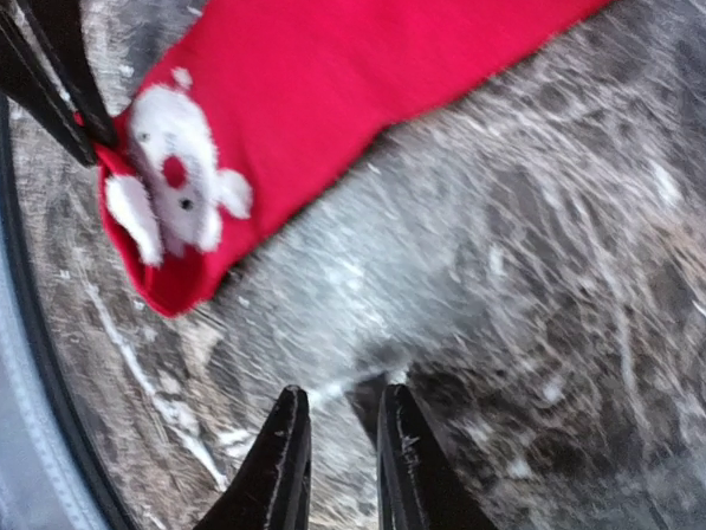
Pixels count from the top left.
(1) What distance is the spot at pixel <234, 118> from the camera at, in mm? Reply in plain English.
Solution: The spot at pixel <234, 118> lies at roughly 101 mm from the camera.
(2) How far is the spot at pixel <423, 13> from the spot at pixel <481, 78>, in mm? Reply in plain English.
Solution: The distance separating the spot at pixel <423, 13> and the spot at pixel <481, 78> is roughly 20 mm.
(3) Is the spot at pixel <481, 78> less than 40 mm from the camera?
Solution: No
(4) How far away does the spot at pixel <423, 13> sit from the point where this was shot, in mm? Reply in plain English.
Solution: The image puts the spot at pixel <423, 13> at a depth of 77 mm.
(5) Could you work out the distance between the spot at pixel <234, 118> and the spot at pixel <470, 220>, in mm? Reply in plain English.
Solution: Between the spot at pixel <234, 118> and the spot at pixel <470, 220>, the distance is 67 mm.
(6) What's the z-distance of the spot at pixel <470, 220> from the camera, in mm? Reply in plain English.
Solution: The distance between the lens and the spot at pixel <470, 220> is 84 mm.
